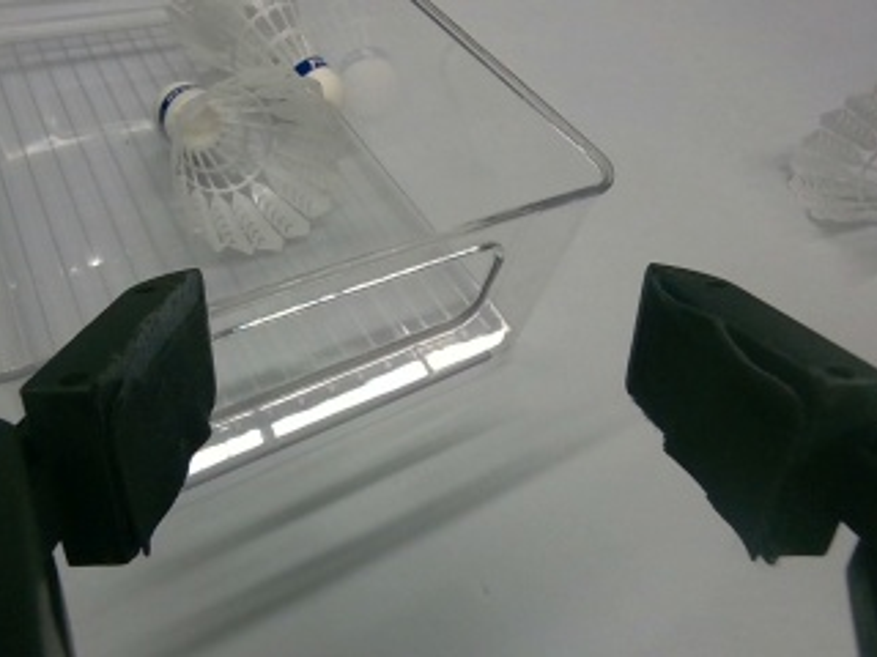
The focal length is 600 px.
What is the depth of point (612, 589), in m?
0.17
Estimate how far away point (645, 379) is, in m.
0.10
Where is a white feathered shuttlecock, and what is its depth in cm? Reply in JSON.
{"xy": [253, 132], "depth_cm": 23.3}
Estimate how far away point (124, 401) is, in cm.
7.4
